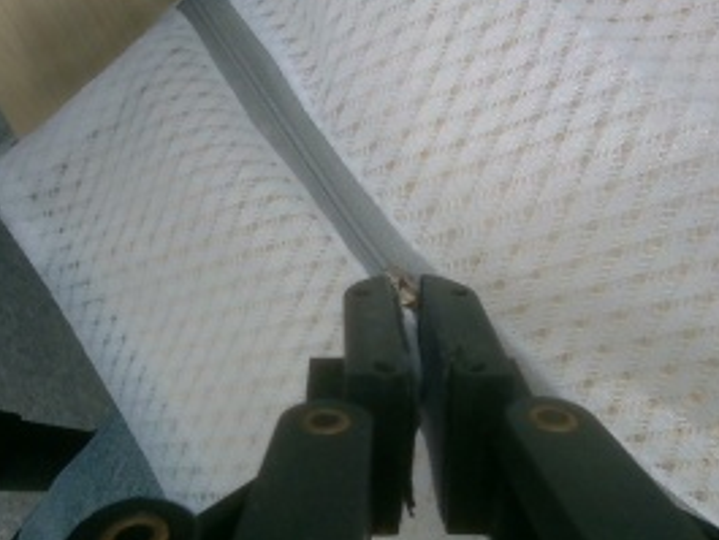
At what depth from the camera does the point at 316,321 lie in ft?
0.47

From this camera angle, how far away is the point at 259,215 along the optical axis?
16.1cm

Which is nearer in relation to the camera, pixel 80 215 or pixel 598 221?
pixel 598 221

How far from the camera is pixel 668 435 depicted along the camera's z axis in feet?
0.41

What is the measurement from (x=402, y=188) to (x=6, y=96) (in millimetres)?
159

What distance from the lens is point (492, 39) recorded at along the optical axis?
0.15 meters

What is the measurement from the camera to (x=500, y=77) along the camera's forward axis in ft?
0.48

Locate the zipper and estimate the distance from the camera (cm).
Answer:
(294, 134), 16.5 cm

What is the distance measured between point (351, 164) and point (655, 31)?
3.10 inches

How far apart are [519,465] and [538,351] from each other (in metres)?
0.08

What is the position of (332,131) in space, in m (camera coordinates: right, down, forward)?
(-0.007, -0.038, 0.163)

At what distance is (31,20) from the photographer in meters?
0.22

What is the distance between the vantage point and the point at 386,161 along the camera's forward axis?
0.15 m

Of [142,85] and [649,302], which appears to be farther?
[142,85]

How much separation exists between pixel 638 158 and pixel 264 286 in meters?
0.10

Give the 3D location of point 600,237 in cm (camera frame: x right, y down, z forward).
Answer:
(5.5, -0.7, 13.4)

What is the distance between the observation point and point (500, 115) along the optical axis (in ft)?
0.48
